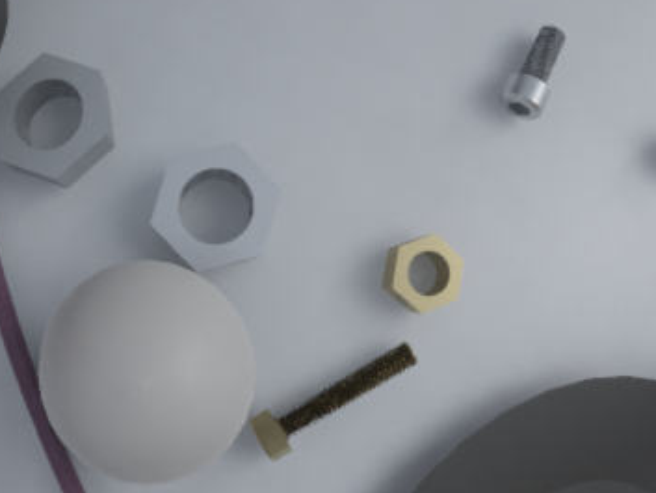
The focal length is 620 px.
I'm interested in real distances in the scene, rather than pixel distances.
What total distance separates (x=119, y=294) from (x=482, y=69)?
170 millimetres

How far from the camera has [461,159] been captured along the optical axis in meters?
0.240

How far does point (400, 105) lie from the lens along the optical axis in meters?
0.236

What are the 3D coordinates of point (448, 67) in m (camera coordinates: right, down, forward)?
(0.047, -0.073, 0.242)

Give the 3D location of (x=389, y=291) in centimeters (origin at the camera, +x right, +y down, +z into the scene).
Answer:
(2.3, 1.6, 22.6)

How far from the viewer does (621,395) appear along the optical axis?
9.20 inches

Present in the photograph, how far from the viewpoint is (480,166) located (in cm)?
24.2

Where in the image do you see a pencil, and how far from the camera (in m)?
[23,358], 0.195 m

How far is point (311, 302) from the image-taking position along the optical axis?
0.225 meters

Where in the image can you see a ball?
[145, 373]

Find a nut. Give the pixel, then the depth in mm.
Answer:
(443, 279), 227 mm

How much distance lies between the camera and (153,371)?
0.488ft

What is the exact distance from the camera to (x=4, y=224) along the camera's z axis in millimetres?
204

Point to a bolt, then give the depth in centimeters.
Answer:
[328, 400], 21.2 centimeters

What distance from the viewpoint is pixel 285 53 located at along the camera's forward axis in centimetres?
22.8
